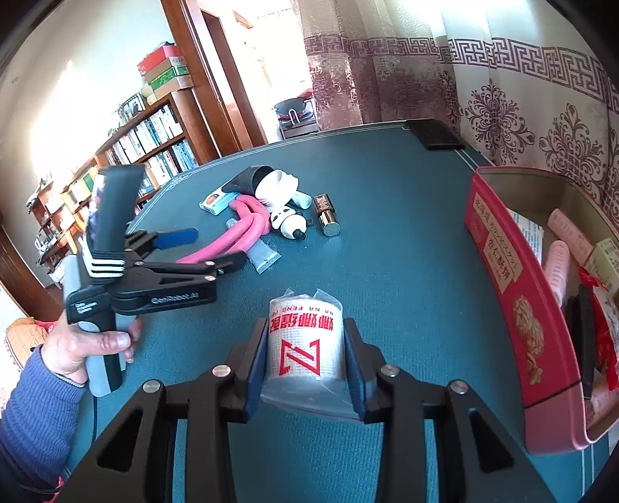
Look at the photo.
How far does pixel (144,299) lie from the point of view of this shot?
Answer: 13.4 cm
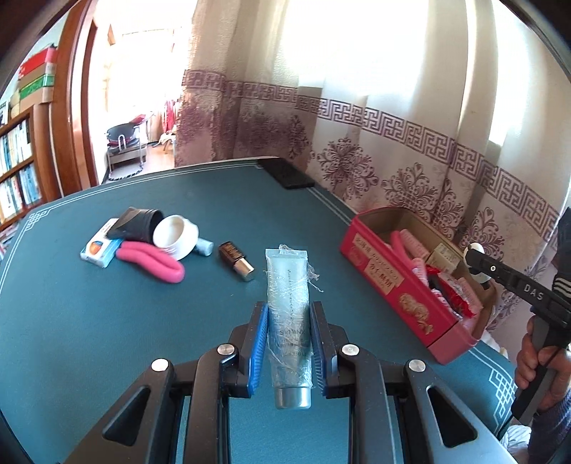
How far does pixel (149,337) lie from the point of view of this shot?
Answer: 17.9 cm
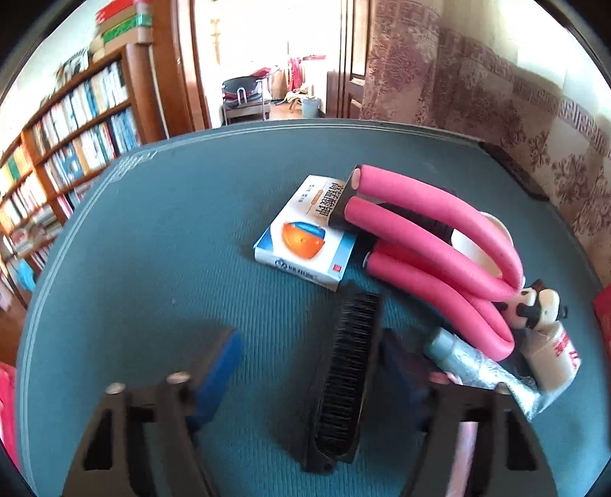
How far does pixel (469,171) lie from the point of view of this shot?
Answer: 24.8 cm
